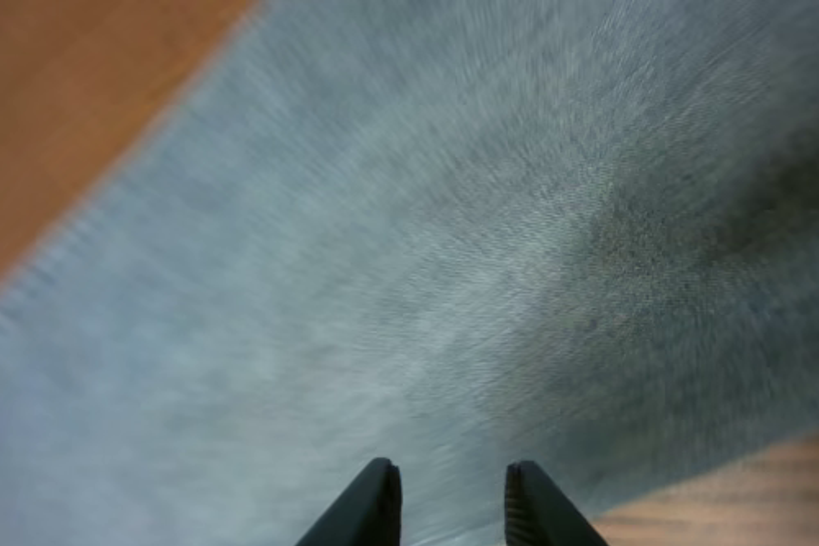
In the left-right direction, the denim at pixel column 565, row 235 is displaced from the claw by 0.029 metres to the right.
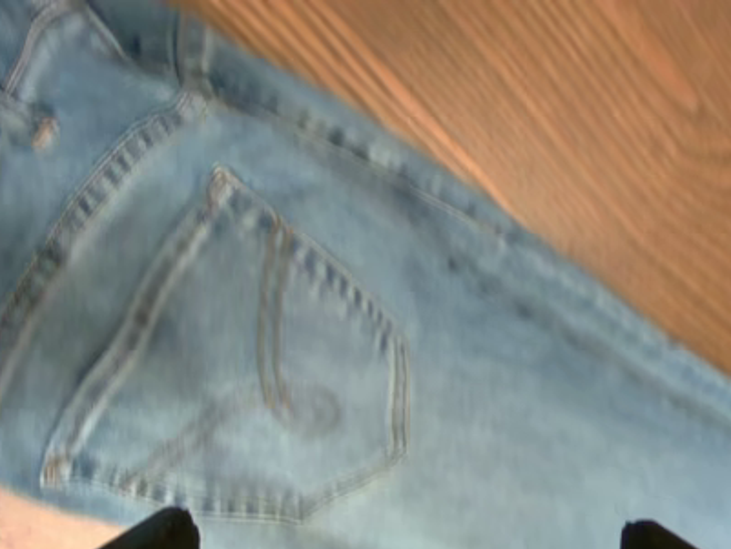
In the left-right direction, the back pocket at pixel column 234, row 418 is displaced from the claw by 0.087 metres to the left.
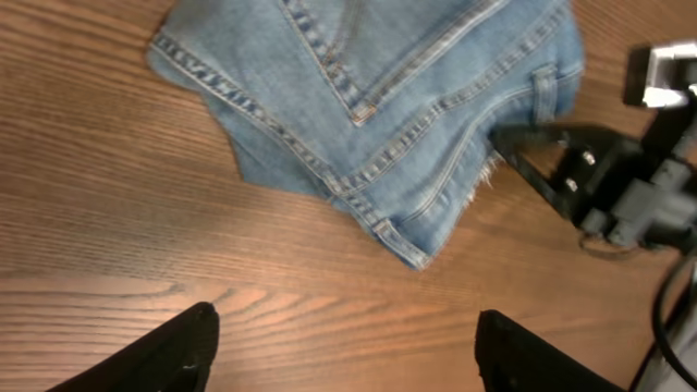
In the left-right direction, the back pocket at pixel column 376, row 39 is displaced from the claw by 0.019 metres to the right.
